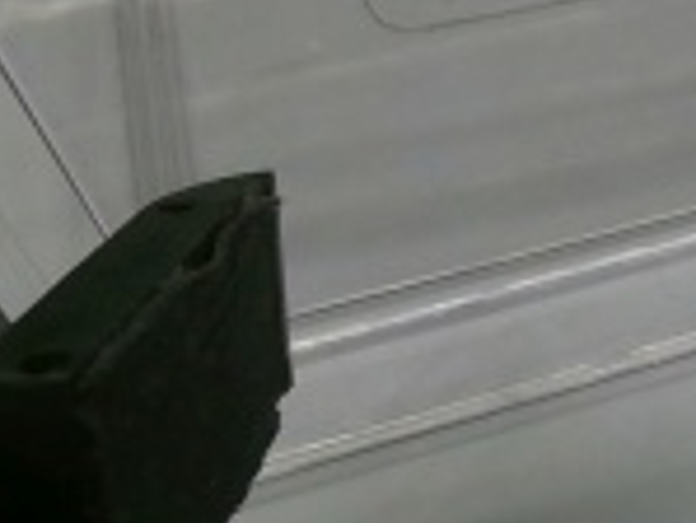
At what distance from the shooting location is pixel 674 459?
0.570ft

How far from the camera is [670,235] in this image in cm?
19.8

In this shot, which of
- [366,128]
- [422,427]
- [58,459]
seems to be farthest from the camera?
[366,128]

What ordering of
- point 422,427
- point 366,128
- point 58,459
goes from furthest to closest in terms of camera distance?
point 366,128, point 422,427, point 58,459

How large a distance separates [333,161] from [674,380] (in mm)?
85

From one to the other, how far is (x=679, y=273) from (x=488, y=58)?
7.0cm

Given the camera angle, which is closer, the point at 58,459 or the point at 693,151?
the point at 58,459

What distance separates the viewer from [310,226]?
212 mm

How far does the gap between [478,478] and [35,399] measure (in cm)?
11.9

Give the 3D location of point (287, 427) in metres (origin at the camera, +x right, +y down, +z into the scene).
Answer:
(-0.010, 0.029, 0.189)

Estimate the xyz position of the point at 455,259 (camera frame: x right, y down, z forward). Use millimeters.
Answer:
(22, 0, 203)

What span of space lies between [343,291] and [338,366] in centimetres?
1.6

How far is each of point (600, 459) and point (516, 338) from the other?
0.028m

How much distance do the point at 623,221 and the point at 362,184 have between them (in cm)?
5.5

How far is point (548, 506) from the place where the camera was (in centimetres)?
17.3

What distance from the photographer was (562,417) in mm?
182

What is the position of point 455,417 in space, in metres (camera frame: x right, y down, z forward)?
(0.020, 0.028, 0.185)

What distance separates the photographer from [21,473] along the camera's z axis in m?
0.073

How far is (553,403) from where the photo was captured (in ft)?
0.601

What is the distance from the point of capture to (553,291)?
19.6 cm

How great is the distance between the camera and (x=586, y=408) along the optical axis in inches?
7.16

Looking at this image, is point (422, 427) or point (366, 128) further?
point (366, 128)

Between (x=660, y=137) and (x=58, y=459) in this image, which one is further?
(x=660, y=137)
